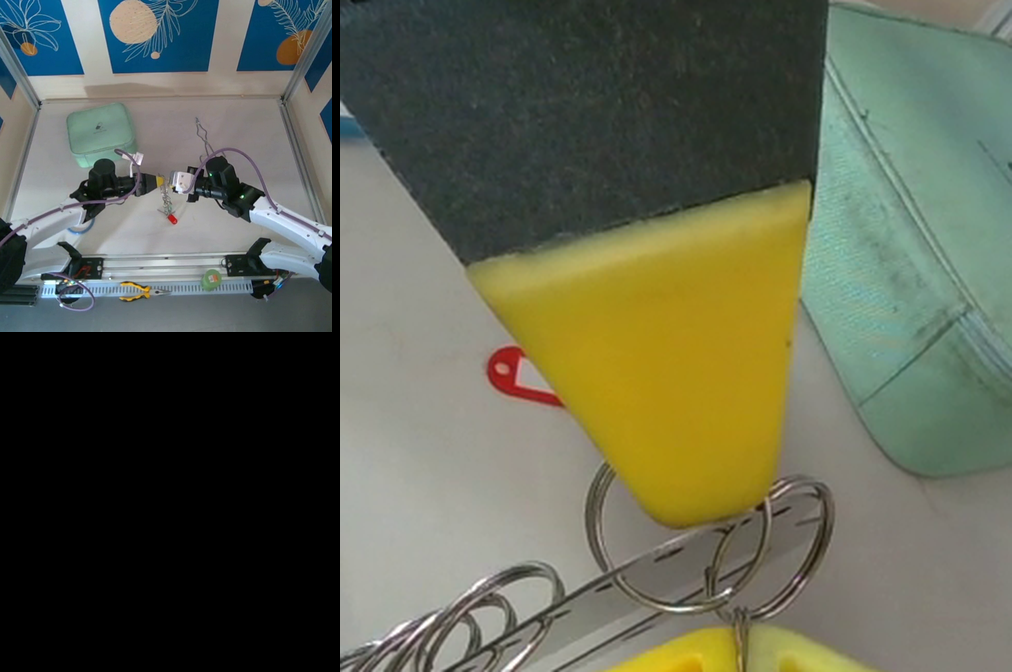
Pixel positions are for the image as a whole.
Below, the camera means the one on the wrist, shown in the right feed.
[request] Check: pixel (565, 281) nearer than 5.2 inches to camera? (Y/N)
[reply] Y
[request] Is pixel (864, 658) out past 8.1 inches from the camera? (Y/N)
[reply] Y
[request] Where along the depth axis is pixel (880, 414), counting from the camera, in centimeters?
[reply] About 38.9 centimeters from the camera.
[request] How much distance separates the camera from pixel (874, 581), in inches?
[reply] 13.7 inches from the camera.
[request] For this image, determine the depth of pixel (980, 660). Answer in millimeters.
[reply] Pixel (980, 660) sits about 349 millimeters away.
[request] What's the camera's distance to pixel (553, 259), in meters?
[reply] It's about 0.079 meters away.
